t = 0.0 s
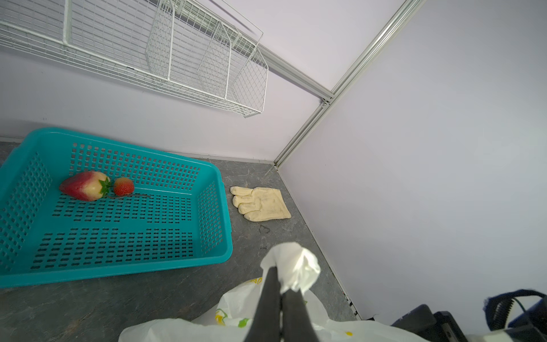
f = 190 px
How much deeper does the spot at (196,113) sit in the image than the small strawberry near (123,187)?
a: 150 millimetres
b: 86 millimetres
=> a
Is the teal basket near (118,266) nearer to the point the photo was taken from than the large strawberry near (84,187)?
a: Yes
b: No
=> a
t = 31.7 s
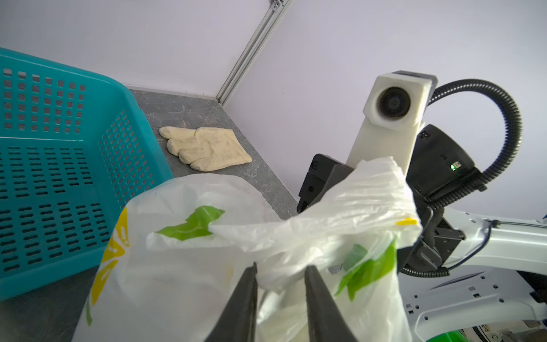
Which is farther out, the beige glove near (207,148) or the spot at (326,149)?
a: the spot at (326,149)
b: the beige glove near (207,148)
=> a
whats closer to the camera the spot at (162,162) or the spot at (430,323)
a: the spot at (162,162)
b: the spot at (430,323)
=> a
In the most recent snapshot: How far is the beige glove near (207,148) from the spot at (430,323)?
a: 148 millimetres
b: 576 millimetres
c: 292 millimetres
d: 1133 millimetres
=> b
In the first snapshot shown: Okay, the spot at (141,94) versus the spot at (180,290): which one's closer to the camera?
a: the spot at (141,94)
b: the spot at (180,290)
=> b
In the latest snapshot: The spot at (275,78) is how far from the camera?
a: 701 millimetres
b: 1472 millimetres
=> a
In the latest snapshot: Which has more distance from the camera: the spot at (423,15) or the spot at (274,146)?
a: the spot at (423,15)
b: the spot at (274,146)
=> b
